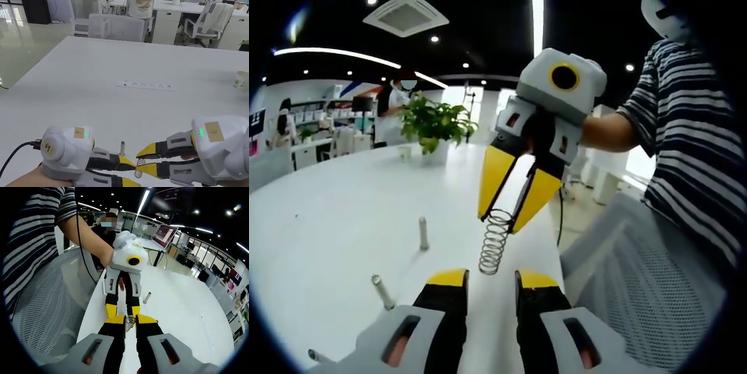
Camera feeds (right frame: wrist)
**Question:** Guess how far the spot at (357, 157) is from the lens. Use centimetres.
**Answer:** 71.6

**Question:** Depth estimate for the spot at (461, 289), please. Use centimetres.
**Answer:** 7.7

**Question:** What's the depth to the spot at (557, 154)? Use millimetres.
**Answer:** 124

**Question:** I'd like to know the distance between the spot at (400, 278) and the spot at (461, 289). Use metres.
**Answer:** 0.162

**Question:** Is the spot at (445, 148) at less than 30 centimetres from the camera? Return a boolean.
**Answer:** false

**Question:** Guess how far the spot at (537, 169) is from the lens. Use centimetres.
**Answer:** 11.1

